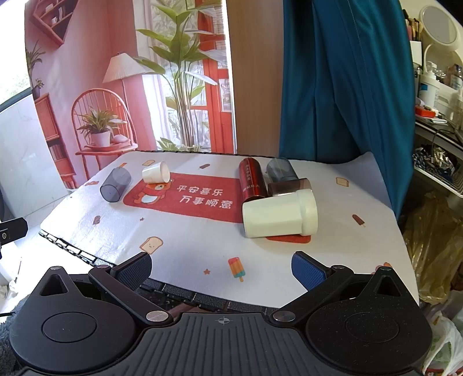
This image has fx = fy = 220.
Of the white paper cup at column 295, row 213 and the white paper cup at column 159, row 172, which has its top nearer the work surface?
The white paper cup at column 159, row 172

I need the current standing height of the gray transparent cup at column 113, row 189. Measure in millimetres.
Around 62 mm

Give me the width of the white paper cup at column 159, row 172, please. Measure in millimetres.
Around 56 mm

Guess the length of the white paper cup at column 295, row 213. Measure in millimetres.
Around 136 mm

